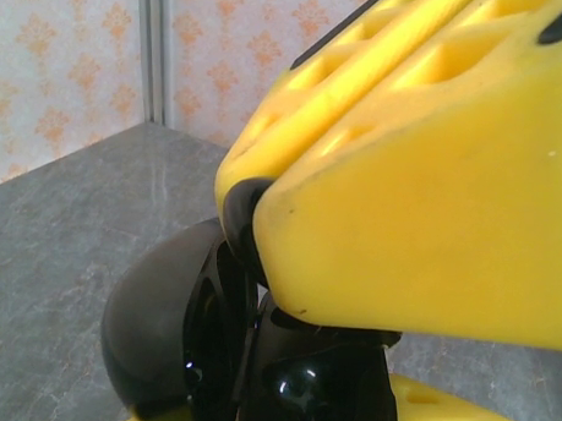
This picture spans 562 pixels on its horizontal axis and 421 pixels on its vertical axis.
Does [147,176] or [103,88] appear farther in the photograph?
[103,88]

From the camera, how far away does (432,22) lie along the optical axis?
0.073 m

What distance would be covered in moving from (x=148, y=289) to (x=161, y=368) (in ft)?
0.040

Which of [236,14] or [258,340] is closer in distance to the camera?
[258,340]

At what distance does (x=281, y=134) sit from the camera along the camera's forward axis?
0.067 meters

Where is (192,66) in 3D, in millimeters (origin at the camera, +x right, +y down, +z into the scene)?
(-147, -242, 827)

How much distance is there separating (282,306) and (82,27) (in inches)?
29.97

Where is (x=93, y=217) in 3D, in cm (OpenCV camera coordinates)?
(-22.7, 0.9, 60.0)

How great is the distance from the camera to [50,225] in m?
0.577

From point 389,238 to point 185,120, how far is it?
872mm

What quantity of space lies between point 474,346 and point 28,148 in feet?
2.079

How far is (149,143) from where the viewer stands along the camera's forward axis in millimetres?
785

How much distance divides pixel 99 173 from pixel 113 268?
21.3cm

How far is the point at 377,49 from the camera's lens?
2.79 inches

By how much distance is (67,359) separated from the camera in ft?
1.386

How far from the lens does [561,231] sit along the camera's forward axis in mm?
44

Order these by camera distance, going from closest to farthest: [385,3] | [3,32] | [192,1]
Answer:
[385,3] → [3,32] → [192,1]

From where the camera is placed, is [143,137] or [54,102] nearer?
[54,102]

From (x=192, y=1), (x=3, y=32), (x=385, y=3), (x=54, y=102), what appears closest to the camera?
(x=385, y=3)

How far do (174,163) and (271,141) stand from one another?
69.3cm

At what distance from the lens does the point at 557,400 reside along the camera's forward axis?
0.434 meters

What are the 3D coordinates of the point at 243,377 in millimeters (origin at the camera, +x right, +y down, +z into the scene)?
(-5, 23, 67)

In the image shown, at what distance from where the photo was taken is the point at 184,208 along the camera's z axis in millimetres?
638
